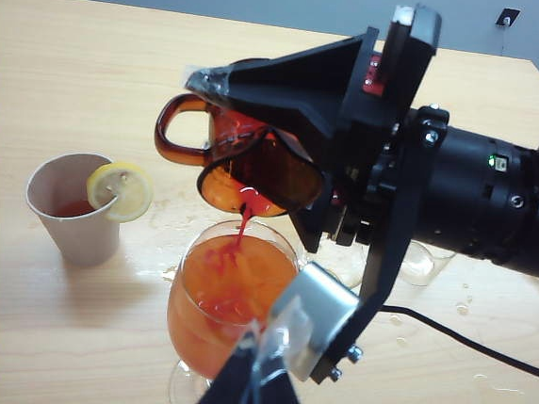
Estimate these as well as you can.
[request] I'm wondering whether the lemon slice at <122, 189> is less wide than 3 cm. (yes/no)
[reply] No
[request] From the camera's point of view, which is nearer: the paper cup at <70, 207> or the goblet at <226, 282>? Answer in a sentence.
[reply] The nearer one is the goblet.
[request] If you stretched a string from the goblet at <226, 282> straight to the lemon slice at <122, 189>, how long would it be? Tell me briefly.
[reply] Close to 17.8 cm.
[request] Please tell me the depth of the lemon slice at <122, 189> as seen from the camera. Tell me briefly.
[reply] Roughly 36.8 cm from the viewpoint.
